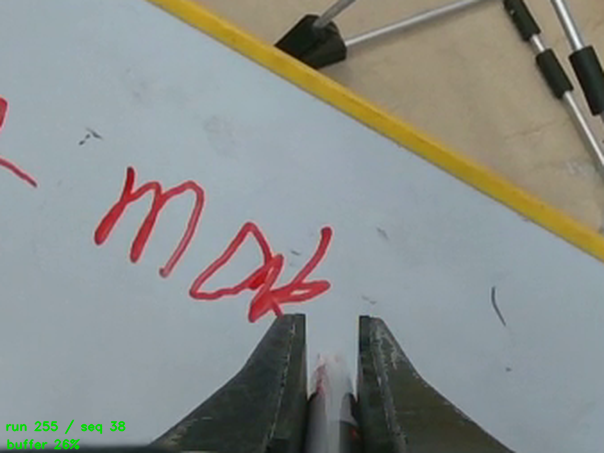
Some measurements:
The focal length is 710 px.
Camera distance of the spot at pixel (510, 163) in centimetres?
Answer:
The depth is 36.7 centimeters.
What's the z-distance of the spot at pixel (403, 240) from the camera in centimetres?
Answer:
Maybe 21.3 centimeters.
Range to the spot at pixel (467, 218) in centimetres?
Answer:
Estimated at 21.0 centimeters.
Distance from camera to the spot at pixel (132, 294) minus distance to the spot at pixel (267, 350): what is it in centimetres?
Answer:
The spot at pixel (132, 294) is 10.6 centimeters farther back.
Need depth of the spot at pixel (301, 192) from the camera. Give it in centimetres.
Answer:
21.4 centimeters, roughly.
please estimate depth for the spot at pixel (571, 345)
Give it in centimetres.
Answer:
That's 21.2 centimeters.
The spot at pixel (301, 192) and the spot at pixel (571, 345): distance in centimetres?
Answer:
9.6 centimeters
